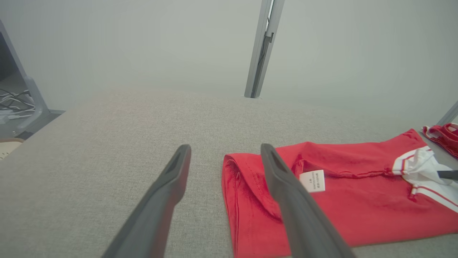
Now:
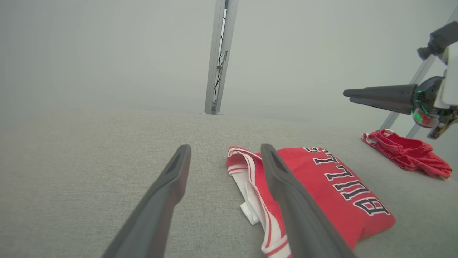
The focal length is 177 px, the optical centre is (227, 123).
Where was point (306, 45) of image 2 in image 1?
[361, 25]
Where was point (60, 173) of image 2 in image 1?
[132, 142]
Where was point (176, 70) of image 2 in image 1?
[220, 51]
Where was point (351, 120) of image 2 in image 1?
[404, 112]
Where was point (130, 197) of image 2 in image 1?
[195, 168]
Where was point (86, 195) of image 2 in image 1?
[157, 163]
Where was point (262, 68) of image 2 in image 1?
[310, 50]
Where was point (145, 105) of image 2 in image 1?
[189, 86]
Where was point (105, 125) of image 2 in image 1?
[162, 103]
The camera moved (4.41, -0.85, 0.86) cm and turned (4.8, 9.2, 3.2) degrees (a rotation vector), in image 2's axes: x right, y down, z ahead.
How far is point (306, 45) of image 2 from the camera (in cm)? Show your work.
Same point in image 1: (361, 25)
Lens distortion: too large to triangulate
Depth ≈ 69.8 cm
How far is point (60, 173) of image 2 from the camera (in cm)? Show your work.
Same point in image 1: (132, 142)
Lens distortion: too large to triangulate
Depth ≈ 23.5 cm
